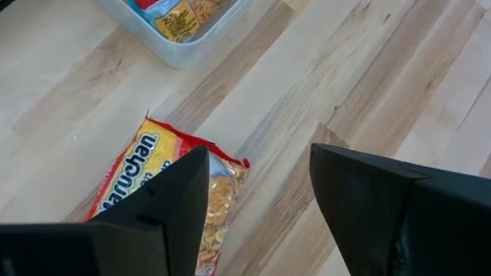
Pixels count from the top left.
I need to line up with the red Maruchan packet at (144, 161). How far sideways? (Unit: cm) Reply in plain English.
I need to move sideways to line up with the red Maruchan packet at (144, 161), and the move is 8.5 cm left.
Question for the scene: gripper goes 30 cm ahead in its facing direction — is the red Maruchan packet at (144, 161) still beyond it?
no
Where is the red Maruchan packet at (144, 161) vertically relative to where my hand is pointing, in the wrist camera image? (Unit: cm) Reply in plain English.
Looking through the wrist camera, the vertical separation between the gripper's forward line and the red Maruchan packet at (144, 161) is 8.5 cm down.
